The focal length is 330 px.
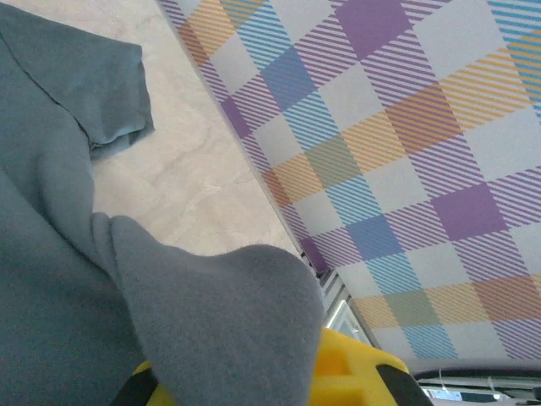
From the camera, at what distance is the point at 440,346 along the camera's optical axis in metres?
0.69

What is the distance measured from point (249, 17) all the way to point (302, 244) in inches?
18.66

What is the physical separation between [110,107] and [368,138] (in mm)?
414

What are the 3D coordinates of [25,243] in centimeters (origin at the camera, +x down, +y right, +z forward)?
(2.9, -17.8, 24.4)

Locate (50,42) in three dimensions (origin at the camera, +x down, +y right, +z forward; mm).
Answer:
(-204, -273, 416)

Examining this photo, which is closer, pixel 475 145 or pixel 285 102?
pixel 475 145

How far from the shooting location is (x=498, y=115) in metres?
0.47

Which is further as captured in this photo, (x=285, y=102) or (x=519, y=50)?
(x=285, y=102)

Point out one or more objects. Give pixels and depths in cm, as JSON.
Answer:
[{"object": "t-shirt", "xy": [51, 211], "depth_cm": 28.1}, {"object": "table", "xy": [186, 169], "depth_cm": 53.8}, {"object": "short sleeve", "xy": [110, 85], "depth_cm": 46.3}, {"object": "plaid wall", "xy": [406, 127], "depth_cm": 54.0}]

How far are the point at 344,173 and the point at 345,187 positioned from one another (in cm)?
2.8

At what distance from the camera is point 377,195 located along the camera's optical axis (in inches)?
24.29

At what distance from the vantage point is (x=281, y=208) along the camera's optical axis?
747mm

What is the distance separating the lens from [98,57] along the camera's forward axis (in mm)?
456

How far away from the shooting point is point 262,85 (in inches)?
25.41

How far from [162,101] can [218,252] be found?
0.27 meters

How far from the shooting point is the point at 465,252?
0.58m

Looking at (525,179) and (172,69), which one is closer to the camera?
(525,179)

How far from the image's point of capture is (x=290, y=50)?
587mm
